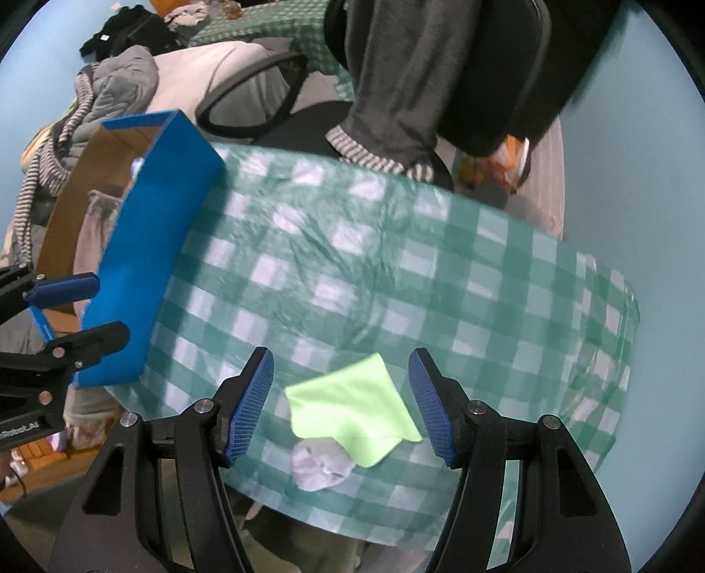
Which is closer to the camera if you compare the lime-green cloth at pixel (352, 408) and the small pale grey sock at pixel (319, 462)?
the small pale grey sock
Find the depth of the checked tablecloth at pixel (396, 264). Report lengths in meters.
~0.253 m
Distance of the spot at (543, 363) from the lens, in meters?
~0.215 m
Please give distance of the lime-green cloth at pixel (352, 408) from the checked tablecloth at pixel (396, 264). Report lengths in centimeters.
~13.8 cm
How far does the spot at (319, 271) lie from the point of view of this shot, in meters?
~0.260 m
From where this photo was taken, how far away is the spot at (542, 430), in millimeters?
~58 mm
